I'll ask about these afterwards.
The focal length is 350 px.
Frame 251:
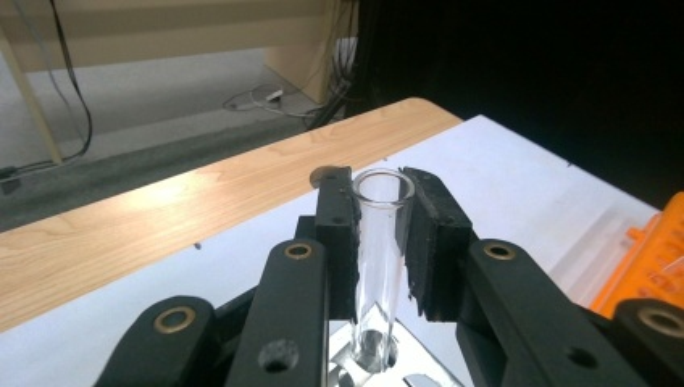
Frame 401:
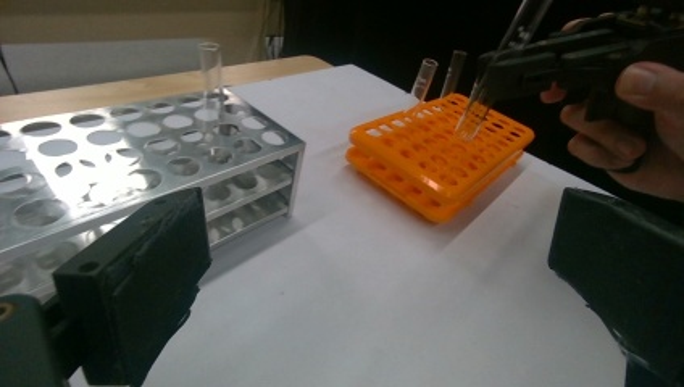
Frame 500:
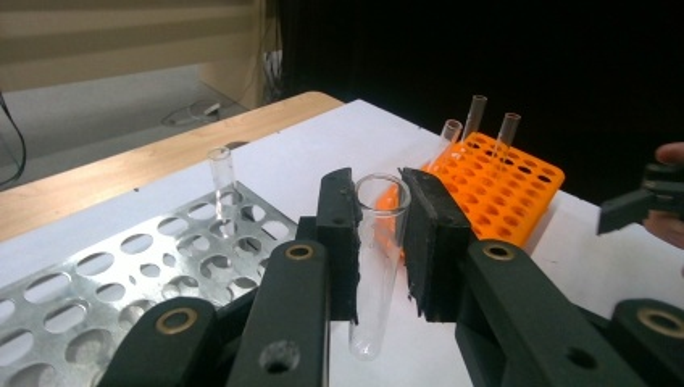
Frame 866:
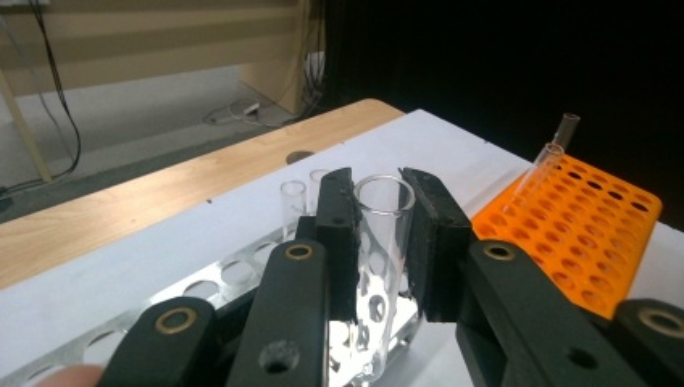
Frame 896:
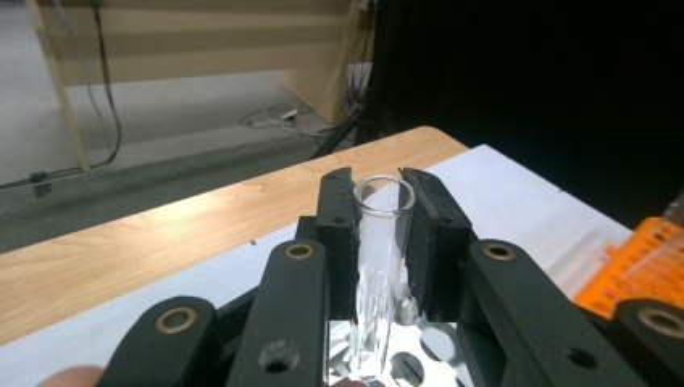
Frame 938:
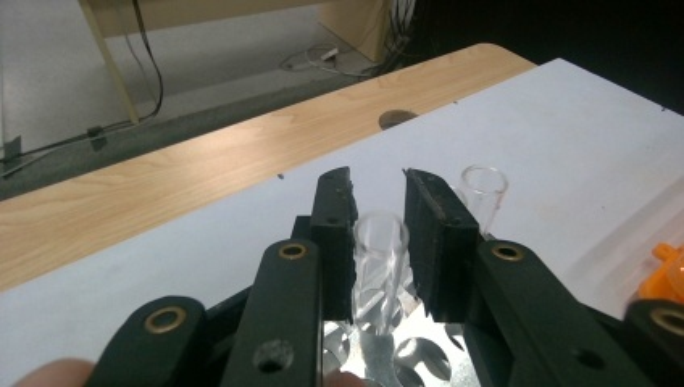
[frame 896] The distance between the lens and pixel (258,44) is 57 in.
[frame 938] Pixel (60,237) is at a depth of 10 in.
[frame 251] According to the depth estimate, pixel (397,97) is 55 in from the camera.
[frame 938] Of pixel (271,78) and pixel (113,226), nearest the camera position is pixel (113,226).
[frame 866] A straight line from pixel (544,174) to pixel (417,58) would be 41 in long.
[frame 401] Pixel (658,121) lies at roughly 9 in from the camera.
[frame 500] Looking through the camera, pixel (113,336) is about 7 in away.
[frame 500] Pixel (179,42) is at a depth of 58 in.
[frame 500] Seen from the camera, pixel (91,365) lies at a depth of 6 in.
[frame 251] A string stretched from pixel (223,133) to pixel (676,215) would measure 60 in.
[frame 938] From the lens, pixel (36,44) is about 70 in away.
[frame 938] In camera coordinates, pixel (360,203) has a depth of 10 in.
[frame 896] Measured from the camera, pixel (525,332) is 2 in away.
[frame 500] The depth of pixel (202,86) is 85 in.
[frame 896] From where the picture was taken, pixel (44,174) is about 50 in away.
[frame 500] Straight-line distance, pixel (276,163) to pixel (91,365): 12 in.
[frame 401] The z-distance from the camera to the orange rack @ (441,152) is 14 in.
